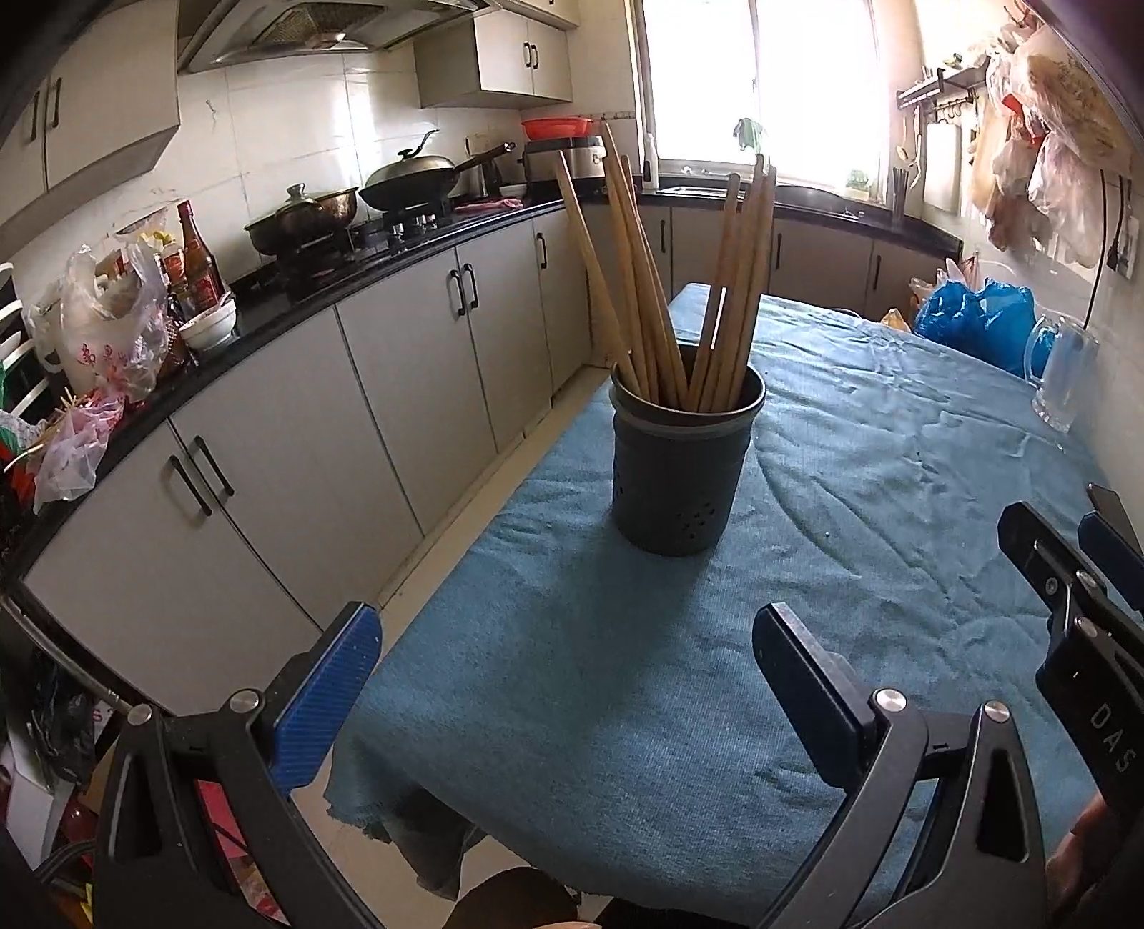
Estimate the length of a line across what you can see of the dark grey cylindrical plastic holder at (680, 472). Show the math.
True span ≈ 7.1 cm
Edge pixels: (612, 463), (743, 460)
Apparent span = √((743 − 612)² + (463 − 460)²) = 131 px
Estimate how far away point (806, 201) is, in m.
1.19
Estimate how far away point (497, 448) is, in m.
1.42
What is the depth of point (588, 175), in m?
1.38
